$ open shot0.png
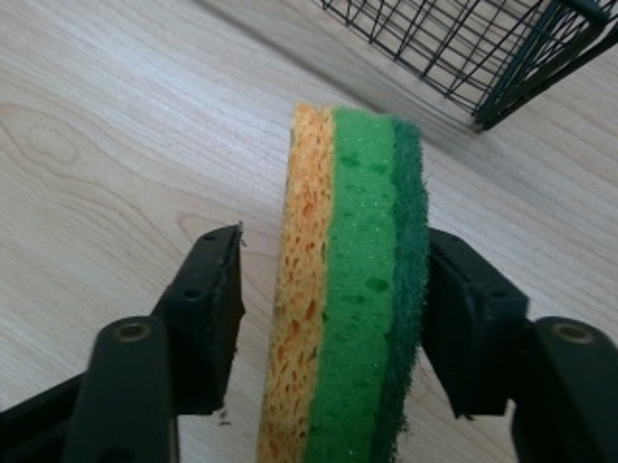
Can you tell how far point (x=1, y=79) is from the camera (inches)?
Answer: 7.2 inches
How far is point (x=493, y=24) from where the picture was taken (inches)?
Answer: 7.1 inches
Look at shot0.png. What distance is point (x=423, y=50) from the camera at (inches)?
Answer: 7.2 inches
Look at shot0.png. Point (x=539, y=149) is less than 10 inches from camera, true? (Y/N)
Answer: Y
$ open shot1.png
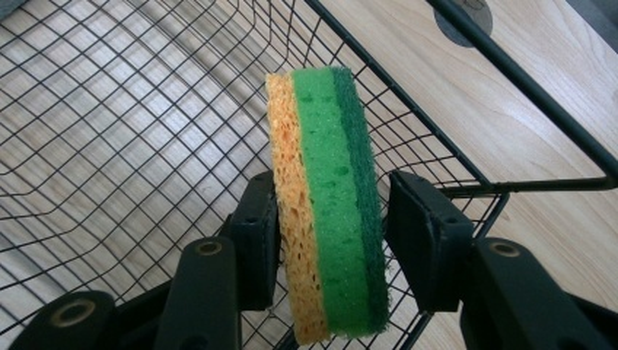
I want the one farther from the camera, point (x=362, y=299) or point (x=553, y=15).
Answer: Point (x=553, y=15)
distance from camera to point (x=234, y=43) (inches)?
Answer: 7.3 inches
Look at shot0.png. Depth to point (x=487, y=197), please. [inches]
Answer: 7.0 inches
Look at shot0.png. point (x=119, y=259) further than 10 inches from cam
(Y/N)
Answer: N
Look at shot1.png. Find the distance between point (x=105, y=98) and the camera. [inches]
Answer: 6.5 inches
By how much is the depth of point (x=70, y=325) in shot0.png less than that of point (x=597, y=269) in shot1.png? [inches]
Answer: 1.9 inches
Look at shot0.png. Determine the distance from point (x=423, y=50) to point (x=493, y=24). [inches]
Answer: 1.2 inches
